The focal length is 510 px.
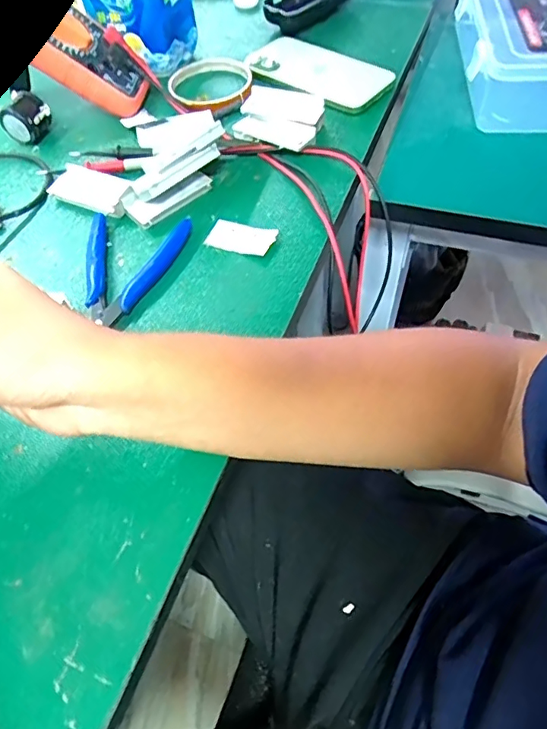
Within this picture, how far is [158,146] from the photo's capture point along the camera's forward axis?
0.446 meters

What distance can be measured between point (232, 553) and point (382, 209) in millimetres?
349

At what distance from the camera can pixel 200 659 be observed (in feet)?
2.953

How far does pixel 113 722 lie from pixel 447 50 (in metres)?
0.645

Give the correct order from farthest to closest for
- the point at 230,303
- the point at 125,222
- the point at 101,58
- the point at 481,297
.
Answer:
the point at 481,297 > the point at 101,58 > the point at 125,222 > the point at 230,303

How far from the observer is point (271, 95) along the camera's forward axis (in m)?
0.459

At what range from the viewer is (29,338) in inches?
8.70

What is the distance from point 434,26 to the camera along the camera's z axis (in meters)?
0.574

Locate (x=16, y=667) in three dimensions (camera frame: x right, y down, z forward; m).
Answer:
(-0.122, 0.144, 0.241)

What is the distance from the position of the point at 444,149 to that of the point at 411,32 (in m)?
0.170

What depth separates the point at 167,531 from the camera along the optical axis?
272 mm

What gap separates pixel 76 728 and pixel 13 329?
0.590 ft

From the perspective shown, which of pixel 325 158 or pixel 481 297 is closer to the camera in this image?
pixel 325 158

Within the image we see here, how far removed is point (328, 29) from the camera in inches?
21.38

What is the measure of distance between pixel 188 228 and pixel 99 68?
0.664ft

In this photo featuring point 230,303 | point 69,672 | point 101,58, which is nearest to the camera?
point 69,672

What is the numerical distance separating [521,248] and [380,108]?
0.182 metres

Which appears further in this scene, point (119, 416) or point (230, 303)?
point (230, 303)

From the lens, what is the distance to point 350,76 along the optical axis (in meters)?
0.494

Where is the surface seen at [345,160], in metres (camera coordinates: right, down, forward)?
(0.060, -0.171, 0.424)

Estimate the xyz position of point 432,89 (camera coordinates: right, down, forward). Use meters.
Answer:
(0.164, -0.282, 0.520)

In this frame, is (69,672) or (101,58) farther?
(101,58)

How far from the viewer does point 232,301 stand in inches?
14.08
